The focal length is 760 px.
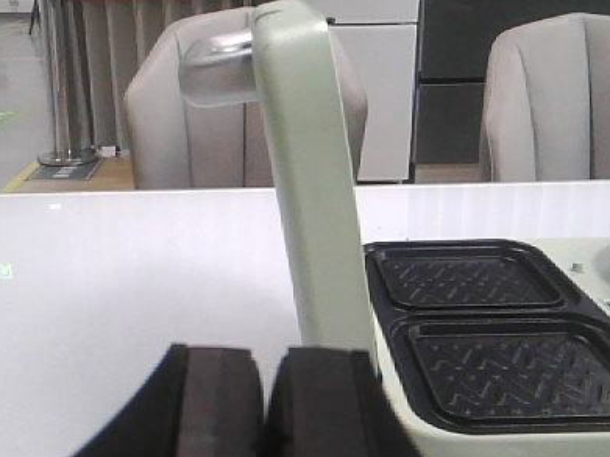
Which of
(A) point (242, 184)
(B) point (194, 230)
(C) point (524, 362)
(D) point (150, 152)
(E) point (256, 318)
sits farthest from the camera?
(A) point (242, 184)

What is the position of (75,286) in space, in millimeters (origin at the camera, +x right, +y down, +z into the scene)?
(-201, 51, 663)

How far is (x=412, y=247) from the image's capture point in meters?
0.588

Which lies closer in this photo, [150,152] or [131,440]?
[131,440]

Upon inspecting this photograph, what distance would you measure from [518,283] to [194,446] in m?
0.468

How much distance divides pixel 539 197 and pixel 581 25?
26.62 inches

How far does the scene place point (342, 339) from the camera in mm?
332

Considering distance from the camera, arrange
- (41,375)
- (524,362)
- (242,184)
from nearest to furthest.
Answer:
(524,362), (41,375), (242,184)

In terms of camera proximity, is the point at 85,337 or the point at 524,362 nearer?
the point at 524,362

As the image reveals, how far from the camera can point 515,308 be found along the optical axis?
48.9 centimetres

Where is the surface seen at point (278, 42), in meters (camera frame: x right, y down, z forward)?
(-0.011, -0.074, 0.306)

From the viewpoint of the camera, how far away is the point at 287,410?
9.7cm

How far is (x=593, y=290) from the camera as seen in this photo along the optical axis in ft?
1.672

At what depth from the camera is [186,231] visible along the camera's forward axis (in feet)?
2.609

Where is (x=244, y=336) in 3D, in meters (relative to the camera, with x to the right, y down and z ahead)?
(-0.046, 0.081, 0.576)

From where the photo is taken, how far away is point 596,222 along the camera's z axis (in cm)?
82.0

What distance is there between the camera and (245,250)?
2.451 feet

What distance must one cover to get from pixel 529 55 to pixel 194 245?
867mm

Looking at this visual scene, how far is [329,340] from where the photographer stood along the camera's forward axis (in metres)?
0.332

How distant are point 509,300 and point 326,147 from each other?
246 millimetres

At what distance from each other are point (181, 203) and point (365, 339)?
58.5cm

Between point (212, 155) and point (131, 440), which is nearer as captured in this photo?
point (131, 440)

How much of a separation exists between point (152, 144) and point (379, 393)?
4.882ft
